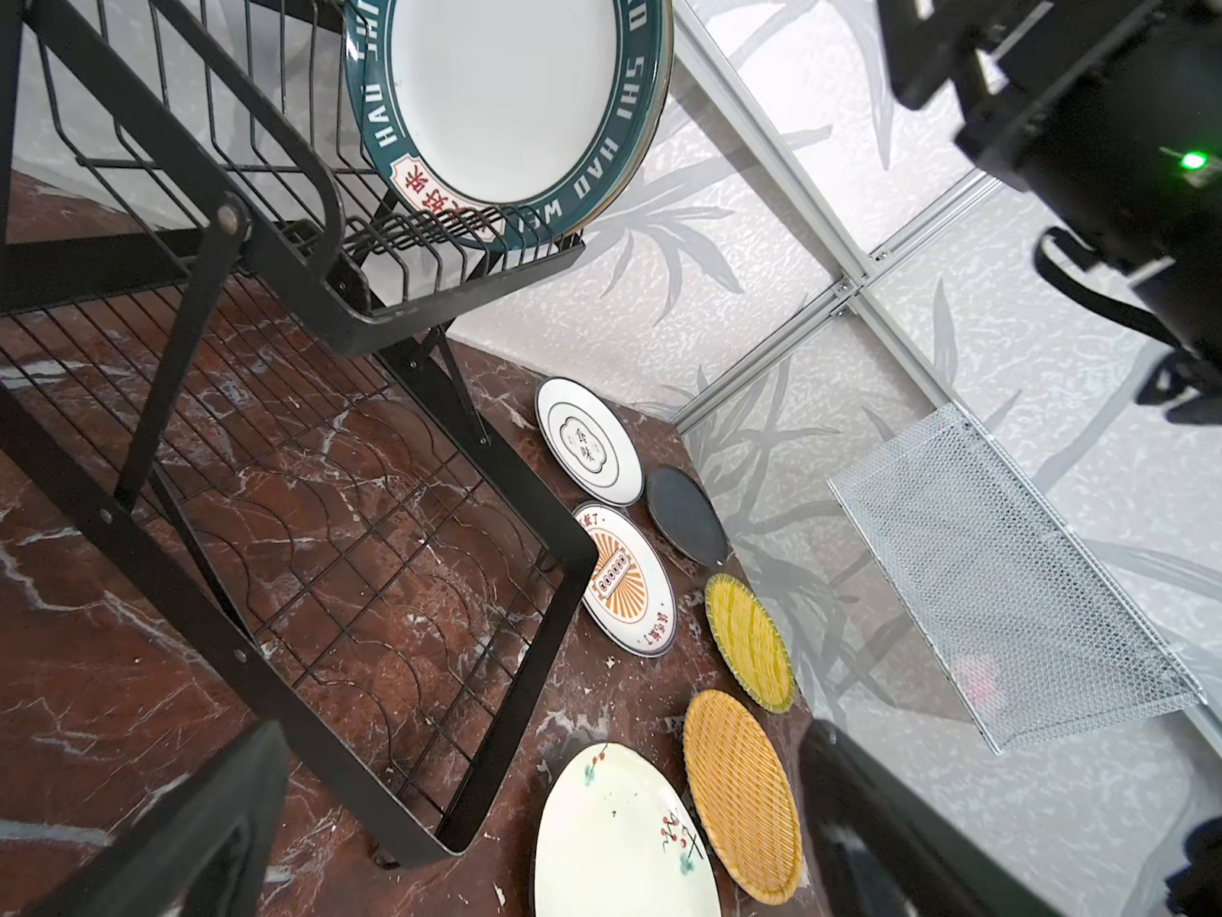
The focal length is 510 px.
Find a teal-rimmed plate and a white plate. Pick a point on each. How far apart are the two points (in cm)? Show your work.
Teal-rimmed plate: at (509, 97), depth ~ 34.3 cm
White plate: at (620, 845), depth ~ 42.0 cm
Gap across the image ~ 52.9 cm
Depth gap = 42.0 - 34.3 = 7.7 cm
Straight-line distance = sqrt(gap across the image**2 + depth gap**2) = sqrt(52.9**2 + 7.7**2) = 53.5 cm
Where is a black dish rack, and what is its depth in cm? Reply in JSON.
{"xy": [101, 332], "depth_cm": 36.7}
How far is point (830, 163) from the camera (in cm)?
66.7
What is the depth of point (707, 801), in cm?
49.7
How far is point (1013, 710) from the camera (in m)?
0.586
